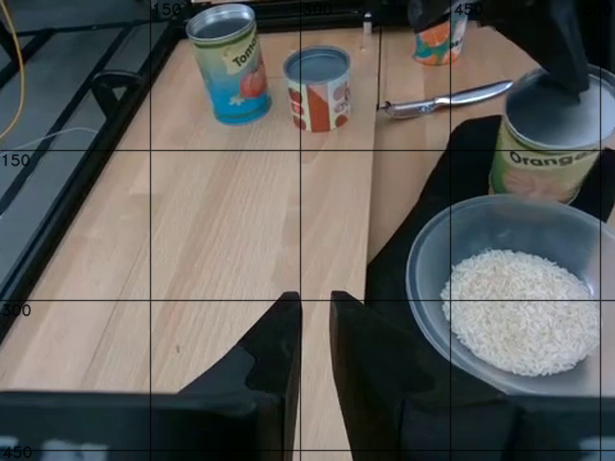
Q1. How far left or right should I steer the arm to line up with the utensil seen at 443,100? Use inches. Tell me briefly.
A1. Looks like 7 in to the right.

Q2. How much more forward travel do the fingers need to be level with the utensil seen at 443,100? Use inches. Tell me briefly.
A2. That'd be 16 in.

